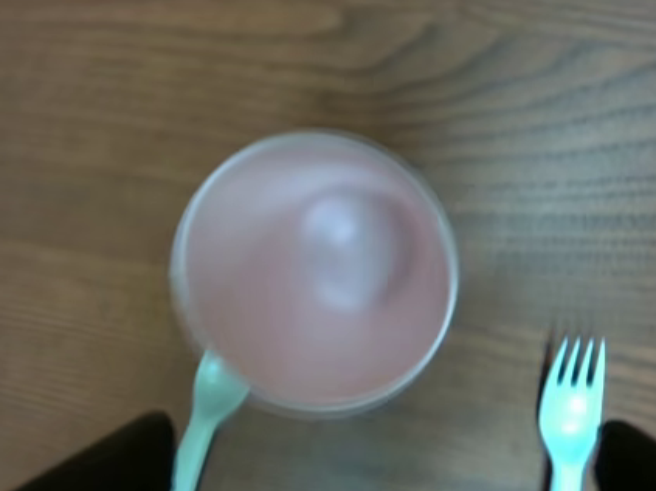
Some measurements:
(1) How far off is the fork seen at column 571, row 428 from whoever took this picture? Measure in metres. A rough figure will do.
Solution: 0.20 m
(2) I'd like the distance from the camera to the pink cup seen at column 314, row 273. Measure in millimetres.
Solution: 208 mm
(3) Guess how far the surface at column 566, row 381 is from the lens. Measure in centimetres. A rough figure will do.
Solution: 20 cm
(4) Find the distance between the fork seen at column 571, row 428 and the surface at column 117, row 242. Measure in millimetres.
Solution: 216 mm
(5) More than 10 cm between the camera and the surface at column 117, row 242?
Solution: yep
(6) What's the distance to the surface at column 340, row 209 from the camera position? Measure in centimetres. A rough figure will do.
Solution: 21 cm
